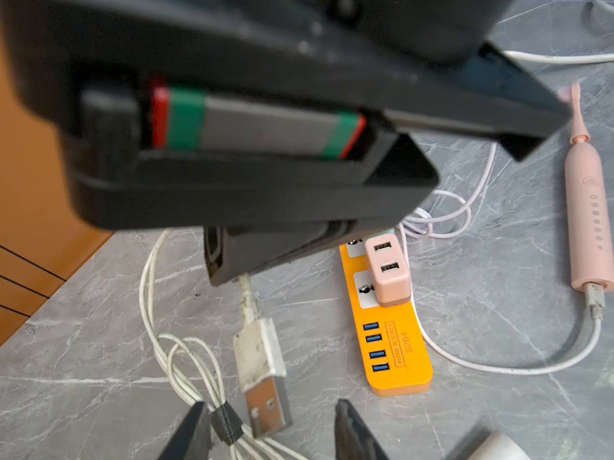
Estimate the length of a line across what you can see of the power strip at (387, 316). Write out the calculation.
Physical size ≈ 4.8 cm
Edge pixels: (355, 325), (413, 310)
Apparent size = √((413 − 355)² + (325 − 310)²) = 60 px
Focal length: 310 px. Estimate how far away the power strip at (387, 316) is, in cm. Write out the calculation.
Distance = focal length × physical size ÷ apparent size = 310 × 4.8 ÷ 60 = 24.8 cm
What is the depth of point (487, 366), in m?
0.239
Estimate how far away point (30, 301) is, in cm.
49.2
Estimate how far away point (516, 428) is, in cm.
22.1
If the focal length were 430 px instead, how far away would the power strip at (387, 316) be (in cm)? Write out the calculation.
Distance = focal length × physical size ÷ apparent size = 430 × 4.8 ÷ 60 = 34.4 cm
